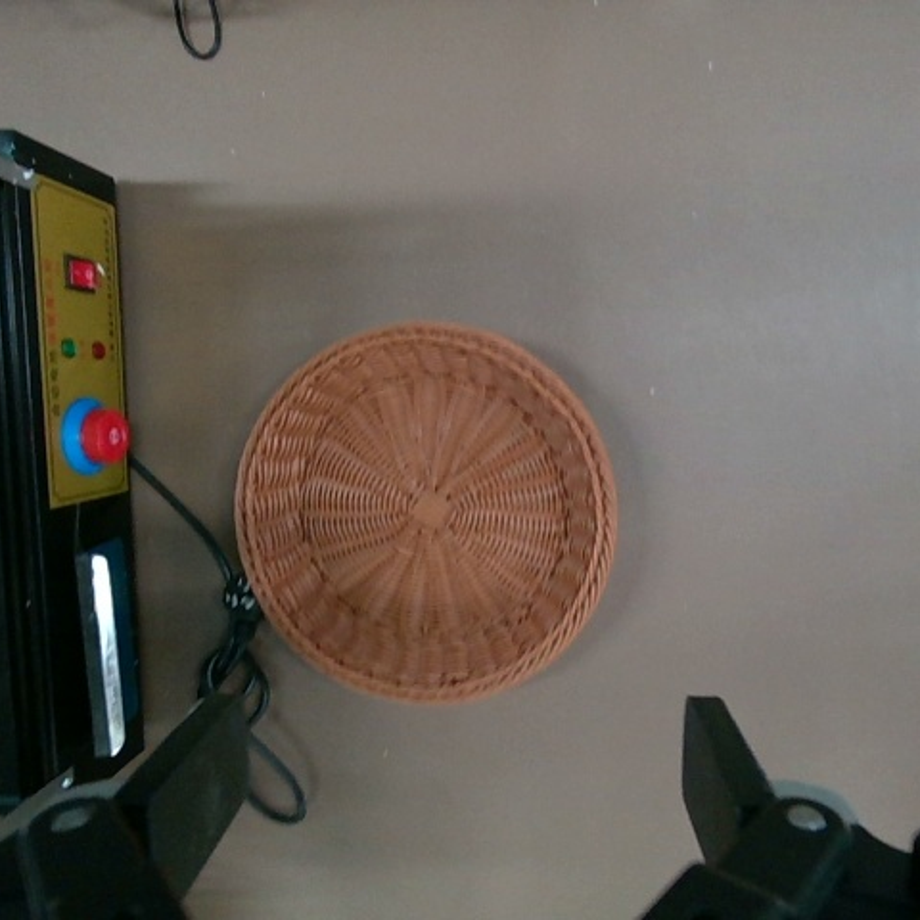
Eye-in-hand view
approach-axis distance from the jaw tips to the basket at [424, 510] ... 439 millimetres
the basket at [424, 510] L/R of the gripper ... Left
